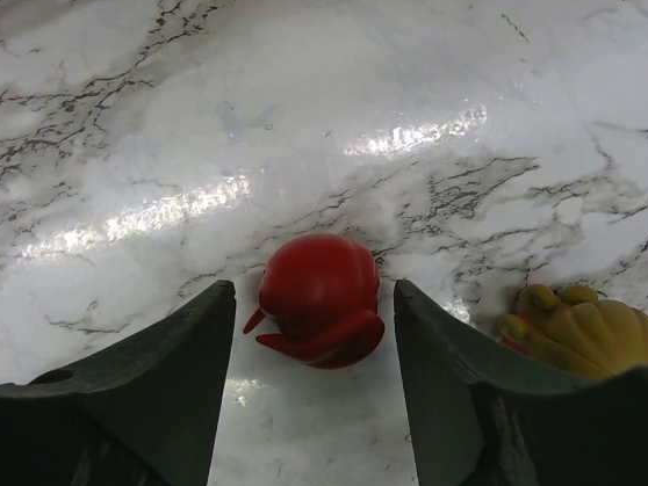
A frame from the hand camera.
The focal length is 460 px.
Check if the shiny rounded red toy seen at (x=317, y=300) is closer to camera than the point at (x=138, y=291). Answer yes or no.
Yes.

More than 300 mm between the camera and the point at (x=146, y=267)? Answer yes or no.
No.

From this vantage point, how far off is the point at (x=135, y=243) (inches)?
6.5 in.

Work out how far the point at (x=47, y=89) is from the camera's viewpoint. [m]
That's 0.162 m.

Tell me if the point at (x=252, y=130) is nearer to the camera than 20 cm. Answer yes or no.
Yes.

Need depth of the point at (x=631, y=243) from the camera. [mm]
Estimated at 161 mm.

